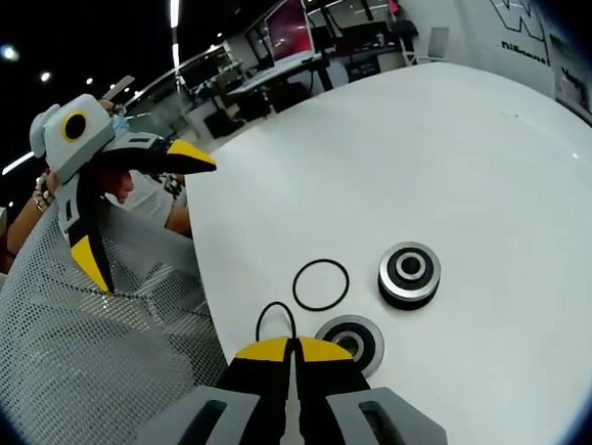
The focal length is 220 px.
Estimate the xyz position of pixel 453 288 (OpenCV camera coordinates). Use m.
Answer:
(0.109, 0.045, 0.115)

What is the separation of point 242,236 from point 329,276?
0.109 metres

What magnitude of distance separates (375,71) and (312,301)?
2298mm

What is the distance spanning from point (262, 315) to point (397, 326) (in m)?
0.099

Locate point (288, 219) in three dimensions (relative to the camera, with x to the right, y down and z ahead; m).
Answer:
(-0.007, -0.003, 0.220)

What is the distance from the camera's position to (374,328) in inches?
4.15

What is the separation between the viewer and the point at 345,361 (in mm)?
76

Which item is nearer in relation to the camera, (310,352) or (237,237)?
(310,352)

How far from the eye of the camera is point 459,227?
0.143m

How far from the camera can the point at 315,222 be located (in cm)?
20.4

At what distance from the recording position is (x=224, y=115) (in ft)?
10.832

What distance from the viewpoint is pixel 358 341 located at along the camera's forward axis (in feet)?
0.337

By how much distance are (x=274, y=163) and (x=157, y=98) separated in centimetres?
540.2

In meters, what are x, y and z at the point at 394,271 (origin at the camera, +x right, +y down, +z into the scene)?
(0.063, 0.031, 0.125)

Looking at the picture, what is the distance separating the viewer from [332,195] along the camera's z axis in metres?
0.221

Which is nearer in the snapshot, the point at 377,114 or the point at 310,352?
the point at 310,352

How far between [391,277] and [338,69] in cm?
209.4

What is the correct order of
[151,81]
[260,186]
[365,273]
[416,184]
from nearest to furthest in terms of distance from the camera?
1. [365,273]
2. [416,184]
3. [260,186]
4. [151,81]

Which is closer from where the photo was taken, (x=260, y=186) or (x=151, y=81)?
(x=260, y=186)

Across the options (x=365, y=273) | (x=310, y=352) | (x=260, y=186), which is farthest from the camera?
(x=260, y=186)

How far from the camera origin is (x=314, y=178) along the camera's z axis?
25.5 centimetres

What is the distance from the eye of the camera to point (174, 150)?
161mm

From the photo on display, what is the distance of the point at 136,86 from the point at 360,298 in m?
5.849
